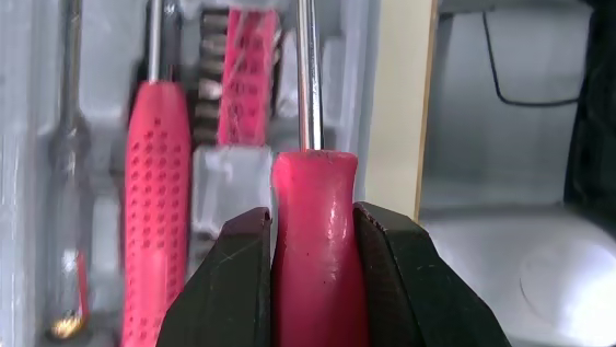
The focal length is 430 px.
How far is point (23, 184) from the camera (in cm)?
14.1
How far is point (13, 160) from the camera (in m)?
0.139
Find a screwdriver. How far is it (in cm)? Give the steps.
Pixel: (158, 149)
Edges: (126, 148), (189, 150)
Span in the image = sqrt((189 - 126)**2 + (150 - 148)**2) = 63 px
Physical span ~ 2.1 cm
Depth = focal length * physical span / span in the image = 430 * 2.1 / 63 = 14.3 cm
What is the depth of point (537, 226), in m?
0.282
